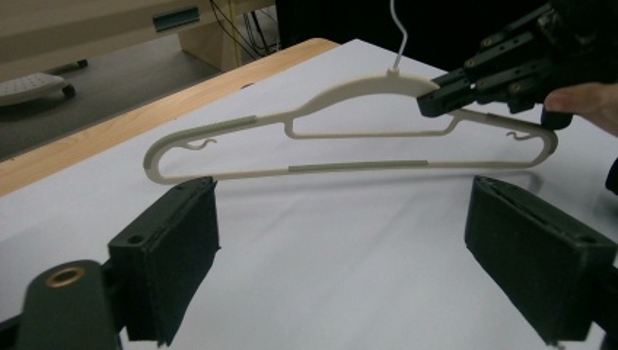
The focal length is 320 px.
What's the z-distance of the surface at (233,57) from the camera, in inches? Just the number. 66.7
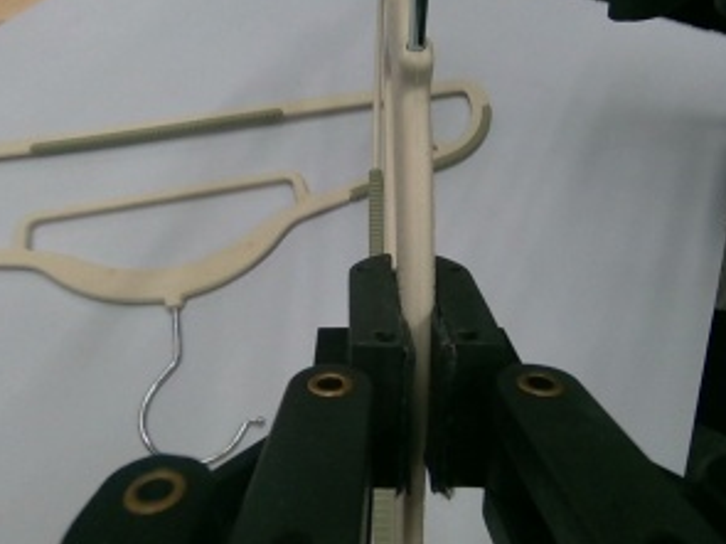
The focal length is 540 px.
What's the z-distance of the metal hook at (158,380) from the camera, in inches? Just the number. 9.3
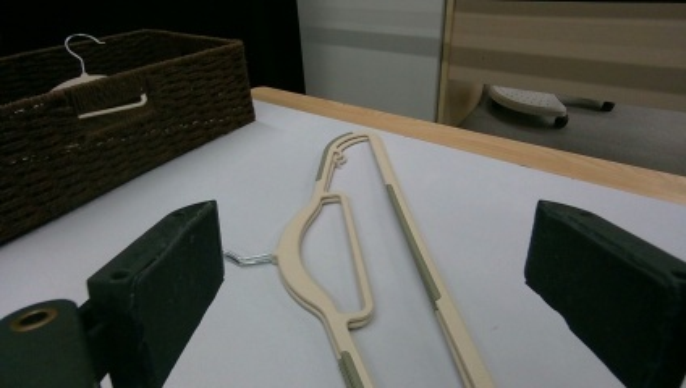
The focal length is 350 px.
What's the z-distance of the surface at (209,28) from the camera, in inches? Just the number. 48.1
